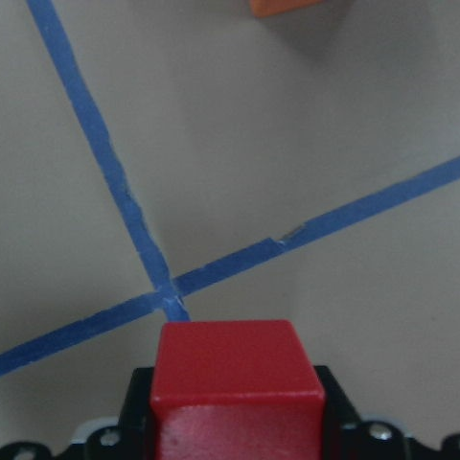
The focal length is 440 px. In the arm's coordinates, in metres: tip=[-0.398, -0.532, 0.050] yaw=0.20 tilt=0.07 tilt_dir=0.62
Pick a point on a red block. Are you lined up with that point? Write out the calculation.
Red block: at (235, 383)
Where the gripper would land: (229, 391)
Offset right in the picture: about -0.002 m
Offset up in the picture: about 0.014 m
Picture right, in the arm's axes = (cos(yaw), sin(yaw)) = (cos(0.20), sin(0.20)) = (0.980, 0.199)
Picture up, in the arm's axes = (-sin(yaw), cos(yaw)) = (-0.199, 0.980)
Move = offset right * picture right + offset up * picture up = -0.002 * (0.980, 0.199) + 0.014 * (-0.199, 0.980) = (-0.005, 0.013) m
Target = tip + move = (-0.398, -0.532) + (-0.005, 0.013) = (-0.403, -0.519) m
Length of the move = sqrt((-0.005)^2 + 0.013^2) = 0.014 m
Lined up (within 0.02 m)? 0.014 < 0.02, so yes
